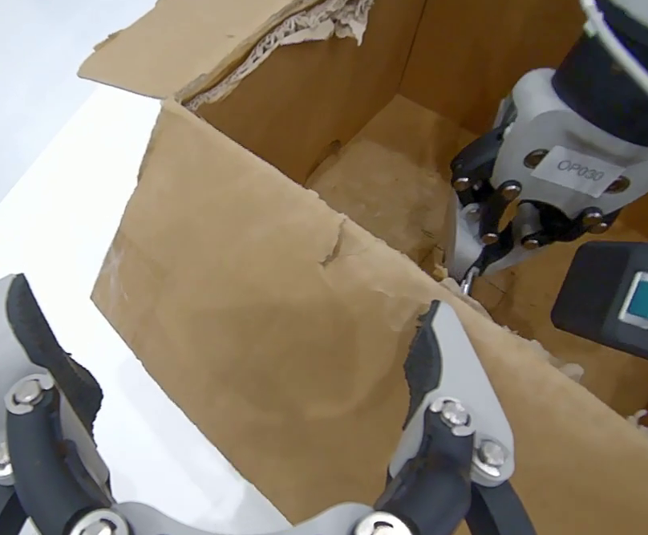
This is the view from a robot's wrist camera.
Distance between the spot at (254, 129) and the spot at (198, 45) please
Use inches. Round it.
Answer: ~2 inches.
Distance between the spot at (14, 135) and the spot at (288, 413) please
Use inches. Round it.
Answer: ~58 inches.
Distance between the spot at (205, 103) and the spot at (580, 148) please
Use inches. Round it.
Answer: ~7 inches.
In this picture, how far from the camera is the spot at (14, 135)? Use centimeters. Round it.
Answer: ~110 centimeters.
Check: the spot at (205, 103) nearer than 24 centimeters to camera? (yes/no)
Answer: Yes.
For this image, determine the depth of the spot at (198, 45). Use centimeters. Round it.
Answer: ~19 centimeters.
